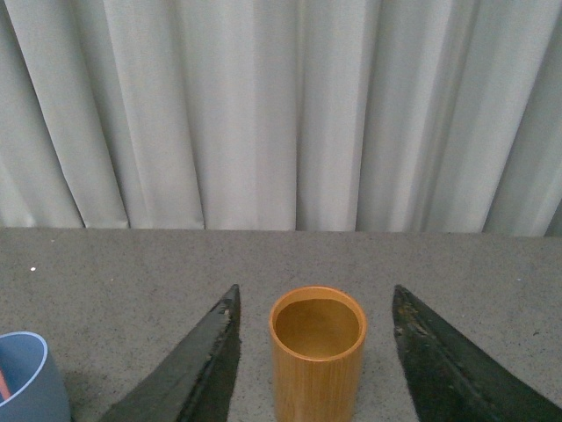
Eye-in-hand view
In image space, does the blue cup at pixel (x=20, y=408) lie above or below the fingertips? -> below
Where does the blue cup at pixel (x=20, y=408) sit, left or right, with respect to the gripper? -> left
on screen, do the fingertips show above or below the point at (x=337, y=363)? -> above
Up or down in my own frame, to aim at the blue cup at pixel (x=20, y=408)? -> down
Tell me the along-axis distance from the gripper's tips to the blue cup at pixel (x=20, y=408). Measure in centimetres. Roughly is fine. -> around 9cm
